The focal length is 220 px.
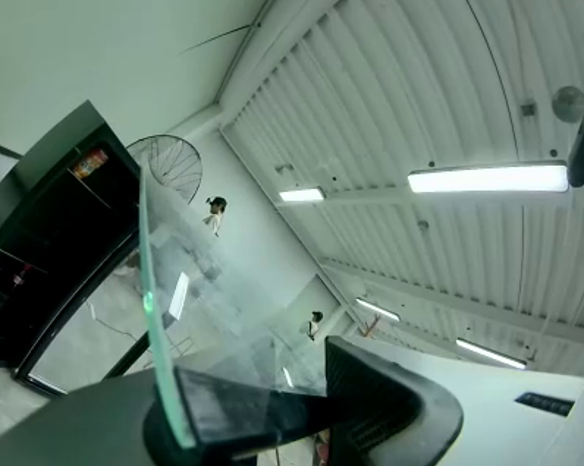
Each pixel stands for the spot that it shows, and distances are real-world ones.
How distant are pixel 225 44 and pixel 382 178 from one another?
6.987ft

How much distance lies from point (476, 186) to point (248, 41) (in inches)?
94.47

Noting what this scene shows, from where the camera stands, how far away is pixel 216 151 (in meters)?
4.083

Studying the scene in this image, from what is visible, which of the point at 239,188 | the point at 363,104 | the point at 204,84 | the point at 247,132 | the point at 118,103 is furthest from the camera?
the point at 239,188

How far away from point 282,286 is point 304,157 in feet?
9.955

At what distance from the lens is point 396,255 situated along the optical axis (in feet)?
10.615

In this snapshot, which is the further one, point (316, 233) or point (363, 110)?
point (316, 233)

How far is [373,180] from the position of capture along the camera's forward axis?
252.4 centimetres

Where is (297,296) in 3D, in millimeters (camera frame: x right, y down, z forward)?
(124, 1568, 5284)

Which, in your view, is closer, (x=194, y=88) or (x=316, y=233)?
(x=194, y=88)

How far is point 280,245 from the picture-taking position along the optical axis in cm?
495.5

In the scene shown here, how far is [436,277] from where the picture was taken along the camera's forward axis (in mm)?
2868

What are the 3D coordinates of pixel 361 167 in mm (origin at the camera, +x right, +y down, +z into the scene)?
(830, -781, 2504)

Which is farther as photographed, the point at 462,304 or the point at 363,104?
the point at 462,304

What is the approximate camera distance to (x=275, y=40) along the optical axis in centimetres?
163.8

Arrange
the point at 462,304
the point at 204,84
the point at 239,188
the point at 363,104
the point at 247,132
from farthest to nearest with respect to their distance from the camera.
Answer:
the point at 239,188
the point at 247,132
the point at 462,304
the point at 204,84
the point at 363,104

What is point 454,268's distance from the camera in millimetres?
2464

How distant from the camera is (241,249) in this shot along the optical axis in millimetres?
4528

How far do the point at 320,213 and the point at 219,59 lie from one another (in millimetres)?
2867

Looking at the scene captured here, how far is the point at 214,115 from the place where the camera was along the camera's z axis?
309.9 centimetres

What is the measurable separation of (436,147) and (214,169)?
3.742m

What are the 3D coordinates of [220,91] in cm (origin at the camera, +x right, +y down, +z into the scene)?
(-102.2, -202.5, 276.6)

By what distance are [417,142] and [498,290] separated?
2110 mm
